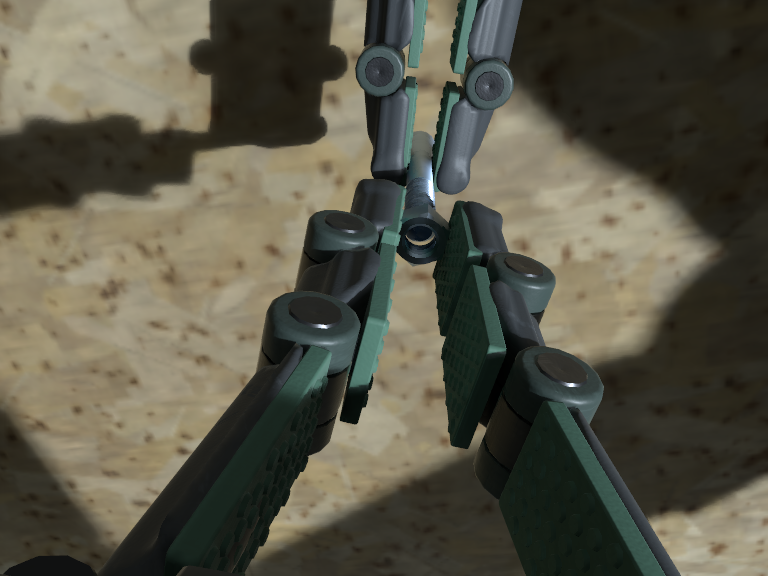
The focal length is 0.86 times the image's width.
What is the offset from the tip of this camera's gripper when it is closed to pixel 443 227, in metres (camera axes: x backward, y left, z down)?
(-0.009, -0.007, -0.010)

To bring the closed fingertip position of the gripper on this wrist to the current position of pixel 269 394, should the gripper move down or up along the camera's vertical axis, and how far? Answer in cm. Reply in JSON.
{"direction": "down", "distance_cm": 2.1}

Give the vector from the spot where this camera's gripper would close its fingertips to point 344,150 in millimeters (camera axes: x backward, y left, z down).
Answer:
(-159, 29, -61)

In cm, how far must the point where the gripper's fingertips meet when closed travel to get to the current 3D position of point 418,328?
20.7

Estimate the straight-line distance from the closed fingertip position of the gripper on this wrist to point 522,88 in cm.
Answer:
17.4

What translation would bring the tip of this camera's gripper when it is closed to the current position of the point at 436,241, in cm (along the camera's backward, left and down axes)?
(-1.1, -0.5, -0.6)

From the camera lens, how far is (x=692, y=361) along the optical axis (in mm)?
376

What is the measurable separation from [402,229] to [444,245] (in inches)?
0.48

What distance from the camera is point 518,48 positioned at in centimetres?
30.3

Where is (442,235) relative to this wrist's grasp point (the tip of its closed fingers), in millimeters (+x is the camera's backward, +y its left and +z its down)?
(-10, -7, -8)

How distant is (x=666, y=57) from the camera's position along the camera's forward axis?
30.2 centimetres

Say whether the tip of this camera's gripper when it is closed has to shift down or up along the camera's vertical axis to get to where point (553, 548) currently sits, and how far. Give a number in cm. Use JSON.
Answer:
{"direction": "down", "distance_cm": 4.5}

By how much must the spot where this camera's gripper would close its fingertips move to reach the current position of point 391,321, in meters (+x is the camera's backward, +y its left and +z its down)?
(-0.203, 0.005, 0.025)

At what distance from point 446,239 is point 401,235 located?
0.012 meters

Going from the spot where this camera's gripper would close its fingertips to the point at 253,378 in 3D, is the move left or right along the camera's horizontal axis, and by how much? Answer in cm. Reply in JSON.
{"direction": "left", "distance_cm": 3.0}

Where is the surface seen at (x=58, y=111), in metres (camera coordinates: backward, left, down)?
(-0.326, 0.159, -0.086)

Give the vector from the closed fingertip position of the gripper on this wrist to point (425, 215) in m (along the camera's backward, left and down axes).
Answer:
(-0.008, -0.002, -0.013)

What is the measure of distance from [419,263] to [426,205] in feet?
0.052

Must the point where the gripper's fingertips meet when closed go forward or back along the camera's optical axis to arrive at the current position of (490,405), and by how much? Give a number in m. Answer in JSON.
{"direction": "back", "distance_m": 0.037}

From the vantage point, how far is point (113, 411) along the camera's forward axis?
41.2 centimetres
